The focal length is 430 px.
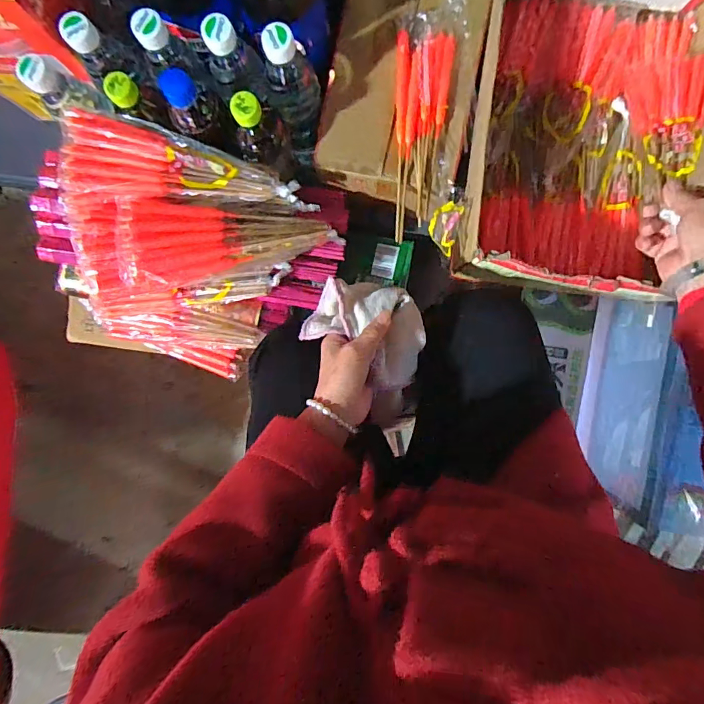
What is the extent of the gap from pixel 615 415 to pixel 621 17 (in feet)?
2.056

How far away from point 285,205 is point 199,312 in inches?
7.89

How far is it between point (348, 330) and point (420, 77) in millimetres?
323

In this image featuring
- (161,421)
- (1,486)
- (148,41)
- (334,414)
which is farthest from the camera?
(161,421)

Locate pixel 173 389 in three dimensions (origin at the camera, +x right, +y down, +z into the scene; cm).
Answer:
(-44.0, 9.3, 105.8)

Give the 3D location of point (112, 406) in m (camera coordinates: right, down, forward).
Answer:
(-0.527, 0.120, 0.944)

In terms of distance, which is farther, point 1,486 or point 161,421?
point 161,421

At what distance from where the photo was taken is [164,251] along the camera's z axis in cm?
48.7

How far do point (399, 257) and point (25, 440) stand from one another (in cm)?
75.5

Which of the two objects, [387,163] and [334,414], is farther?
[387,163]

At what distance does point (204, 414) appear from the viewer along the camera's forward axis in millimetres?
1131

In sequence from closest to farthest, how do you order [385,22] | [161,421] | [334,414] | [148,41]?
[334,414], [148,41], [385,22], [161,421]

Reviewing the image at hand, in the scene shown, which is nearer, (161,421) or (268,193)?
(268,193)

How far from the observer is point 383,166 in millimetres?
535

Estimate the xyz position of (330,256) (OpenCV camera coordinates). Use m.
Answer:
(-0.029, -0.127, 0.570)

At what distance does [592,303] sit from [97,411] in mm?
967

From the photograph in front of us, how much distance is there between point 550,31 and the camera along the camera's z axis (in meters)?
0.585

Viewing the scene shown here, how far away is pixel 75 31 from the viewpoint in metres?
0.458

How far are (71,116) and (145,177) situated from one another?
4.64 inches

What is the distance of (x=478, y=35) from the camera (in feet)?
1.690

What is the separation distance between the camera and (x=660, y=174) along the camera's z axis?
1.454 ft

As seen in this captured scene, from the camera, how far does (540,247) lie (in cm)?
60.8

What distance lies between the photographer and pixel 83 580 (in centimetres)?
95.7
